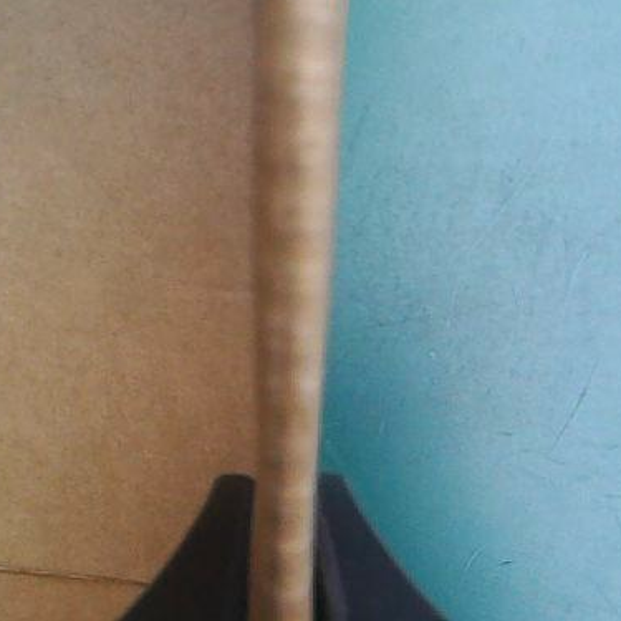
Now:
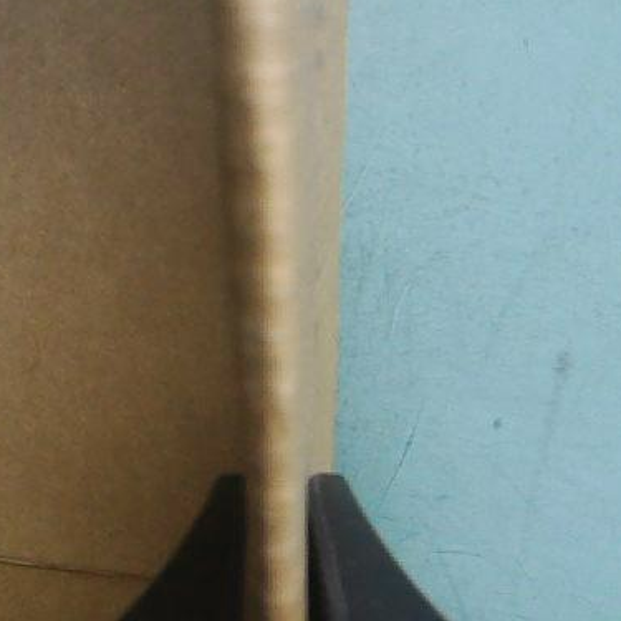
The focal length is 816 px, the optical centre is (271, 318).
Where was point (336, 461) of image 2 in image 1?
[510, 407]
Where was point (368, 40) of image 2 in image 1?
[554, 25]
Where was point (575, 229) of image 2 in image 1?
out of view
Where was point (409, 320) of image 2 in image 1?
[586, 282]
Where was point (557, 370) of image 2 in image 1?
out of view
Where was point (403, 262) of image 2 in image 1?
[581, 228]
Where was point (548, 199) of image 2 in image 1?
out of view
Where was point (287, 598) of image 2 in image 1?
moved
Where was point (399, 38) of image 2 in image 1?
[585, 22]
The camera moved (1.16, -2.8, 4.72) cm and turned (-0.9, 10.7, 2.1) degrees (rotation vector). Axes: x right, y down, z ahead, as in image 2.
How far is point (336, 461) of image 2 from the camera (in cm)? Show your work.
Same point in image 1: (510, 407)
Lens distortion: small
Corrected for the turn = (510, 407) rotated by (0.9, -10.7, -2.1) degrees = (354, 385)
Disparity in y = 385 - 461 = -76 px
Pixels from centre = 385 - 318 = 67 px
Depth = (focal length * move down - pixels from centre * move ahead) / disparity = (816 * (-2.8) - 67 * 4.72) / (-76) = (-2284.8 - 316.24) / (-76) = -2601.04 / (-76) = 34.2 cm
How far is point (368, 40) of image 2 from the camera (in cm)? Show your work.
Same point in image 1: (554, 25)
Lens distortion: small
Corrected for the turn = (554, 25) rotated by (0.9, -10.7, -2.1) degrees = (382, 17)
Disparity in y = 17 - 40 = -23 px
Pixels from centre = 17 - 318 = -301 px
Depth = (focal length * move down - pixels from centre * move ahead) / disparity = (816 * (-2.8) - (-301) * 4.72) / (-23) = (-2284.8 - (-1420.72)) / (-23) = -864.08 / (-23) = 37.6 cm
